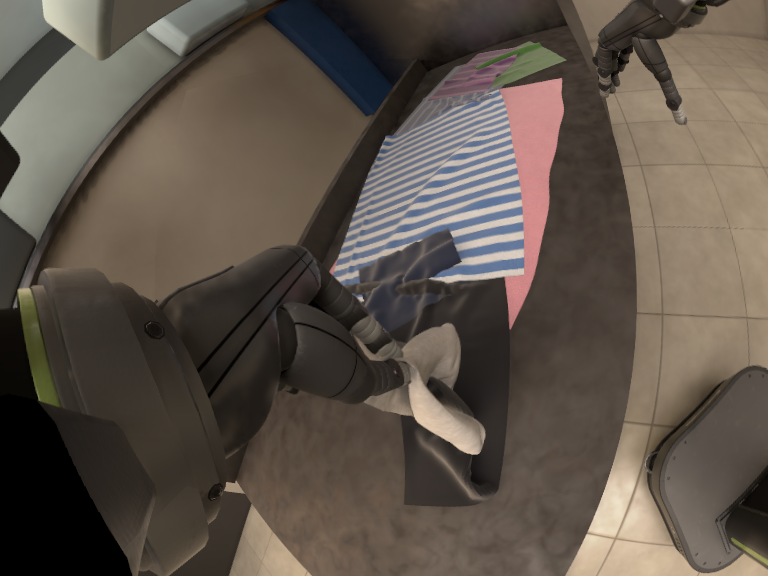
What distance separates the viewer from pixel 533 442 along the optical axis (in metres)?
0.273

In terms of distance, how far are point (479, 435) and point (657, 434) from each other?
34.88 inches

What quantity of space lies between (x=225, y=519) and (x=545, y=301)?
2.187 metres

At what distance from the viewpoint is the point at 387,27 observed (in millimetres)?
947

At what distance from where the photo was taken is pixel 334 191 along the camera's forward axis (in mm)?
781

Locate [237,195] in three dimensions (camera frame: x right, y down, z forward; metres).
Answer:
(-0.481, -0.304, 0.844)

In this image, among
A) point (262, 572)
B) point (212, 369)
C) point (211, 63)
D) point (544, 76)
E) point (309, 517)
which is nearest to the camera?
point (212, 369)

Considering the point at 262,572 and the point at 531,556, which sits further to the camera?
the point at 262,572

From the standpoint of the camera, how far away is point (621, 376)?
24.0 cm

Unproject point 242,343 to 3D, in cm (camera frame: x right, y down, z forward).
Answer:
(-3.1, 1.2, 5.7)

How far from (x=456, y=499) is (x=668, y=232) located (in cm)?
123.4

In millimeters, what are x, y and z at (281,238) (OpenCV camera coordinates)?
(-360, -174, 973)

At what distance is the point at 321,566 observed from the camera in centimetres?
32.4

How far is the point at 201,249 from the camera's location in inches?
30.33

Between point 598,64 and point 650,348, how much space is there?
0.939 meters

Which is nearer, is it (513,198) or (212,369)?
(212,369)

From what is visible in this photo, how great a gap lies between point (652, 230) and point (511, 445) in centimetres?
114.1

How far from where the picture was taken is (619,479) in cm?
54.9

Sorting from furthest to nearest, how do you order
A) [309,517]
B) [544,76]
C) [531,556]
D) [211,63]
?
[211,63]
[544,76]
[309,517]
[531,556]

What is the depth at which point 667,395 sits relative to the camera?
1.855ft

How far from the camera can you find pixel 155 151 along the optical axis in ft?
2.046

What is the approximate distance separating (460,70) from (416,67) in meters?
0.263

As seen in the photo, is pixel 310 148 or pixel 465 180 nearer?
pixel 465 180
